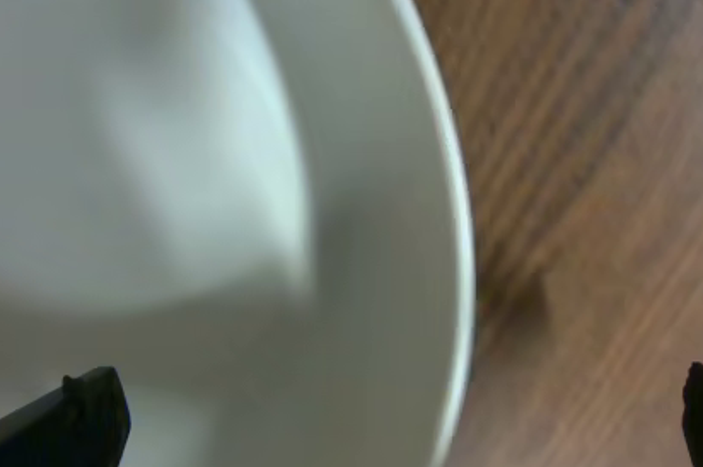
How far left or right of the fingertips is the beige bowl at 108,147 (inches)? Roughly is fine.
left: 3 in
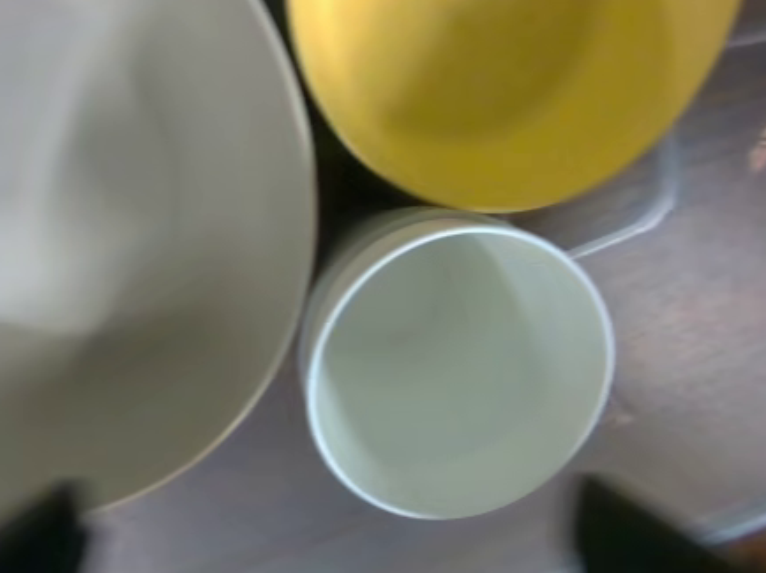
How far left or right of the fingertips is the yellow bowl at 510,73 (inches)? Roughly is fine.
right: 2 in
